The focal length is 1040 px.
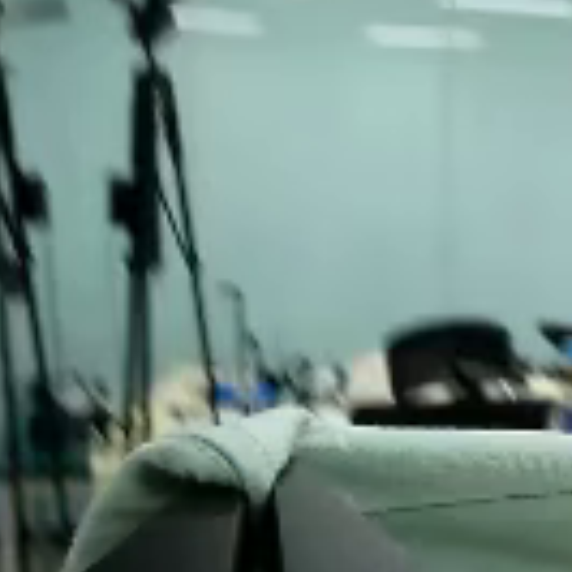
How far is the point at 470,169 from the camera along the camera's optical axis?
2.957m

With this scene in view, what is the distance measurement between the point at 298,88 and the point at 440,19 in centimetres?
44.7

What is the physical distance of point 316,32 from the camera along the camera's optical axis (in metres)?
2.857

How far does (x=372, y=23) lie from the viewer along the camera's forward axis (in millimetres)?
2886

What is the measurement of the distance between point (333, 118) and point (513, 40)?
1.858 ft

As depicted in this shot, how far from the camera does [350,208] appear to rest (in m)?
2.899

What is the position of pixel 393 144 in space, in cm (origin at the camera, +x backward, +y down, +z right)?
(-291.2, -39.5, 29.9)

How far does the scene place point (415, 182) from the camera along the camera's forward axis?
115.34 inches

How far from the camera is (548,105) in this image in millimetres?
2989

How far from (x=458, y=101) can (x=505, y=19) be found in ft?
0.873

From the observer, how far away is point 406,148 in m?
2.920

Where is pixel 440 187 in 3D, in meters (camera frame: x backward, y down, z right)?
(-2.944, -0.278, 0.435)

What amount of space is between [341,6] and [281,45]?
0.655 feet

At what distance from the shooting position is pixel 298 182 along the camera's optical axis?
112.95 inches

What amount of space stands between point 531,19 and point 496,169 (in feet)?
1.420

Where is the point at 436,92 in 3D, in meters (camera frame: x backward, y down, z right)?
(-2.929, -0.541, 0.420)

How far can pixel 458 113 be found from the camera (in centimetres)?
294.3
